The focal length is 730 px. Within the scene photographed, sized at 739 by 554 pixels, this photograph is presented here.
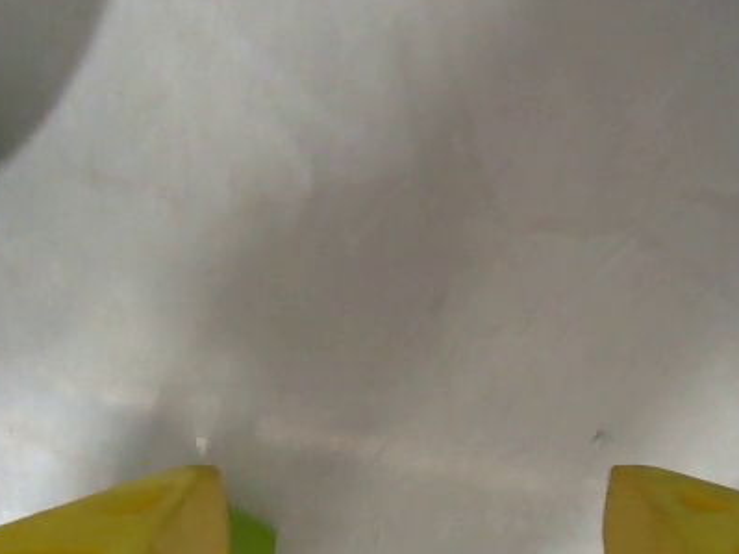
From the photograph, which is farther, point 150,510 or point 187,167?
point 187,167

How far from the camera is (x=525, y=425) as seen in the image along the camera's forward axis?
0.200 meters

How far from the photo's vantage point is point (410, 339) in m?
0.192

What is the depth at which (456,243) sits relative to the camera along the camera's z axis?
0.607ft

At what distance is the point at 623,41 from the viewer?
17.2 cm

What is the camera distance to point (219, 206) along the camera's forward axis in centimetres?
18.1

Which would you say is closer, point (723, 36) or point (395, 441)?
point (723, 36)

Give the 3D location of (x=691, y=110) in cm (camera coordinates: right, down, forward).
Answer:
(8.2, -4.2, 17.7)

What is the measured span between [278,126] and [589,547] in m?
0.147

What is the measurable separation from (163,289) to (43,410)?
0.151 ft

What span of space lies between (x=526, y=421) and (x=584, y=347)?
0.026 metres

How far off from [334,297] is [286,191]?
3.0 centimetres

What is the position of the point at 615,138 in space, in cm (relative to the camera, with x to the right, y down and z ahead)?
(6.2, -3.5, 17.8)

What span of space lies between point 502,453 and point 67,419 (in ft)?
0.380

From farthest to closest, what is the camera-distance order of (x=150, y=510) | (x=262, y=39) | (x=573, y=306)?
1. (x=573, y=306)
2. (x=262, y=39)
3. (x=150, y=510)

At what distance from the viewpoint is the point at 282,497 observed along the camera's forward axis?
0.203 metres

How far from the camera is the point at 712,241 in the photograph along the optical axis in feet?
0.612

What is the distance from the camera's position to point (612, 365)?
0.641ft

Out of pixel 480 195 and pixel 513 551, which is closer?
pixel 480 195

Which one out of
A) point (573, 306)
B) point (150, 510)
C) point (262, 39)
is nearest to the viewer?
point (150, 510)

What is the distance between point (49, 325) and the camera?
7.40 inches

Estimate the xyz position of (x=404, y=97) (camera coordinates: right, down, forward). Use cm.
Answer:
(0.9, -4.4, 17.4)
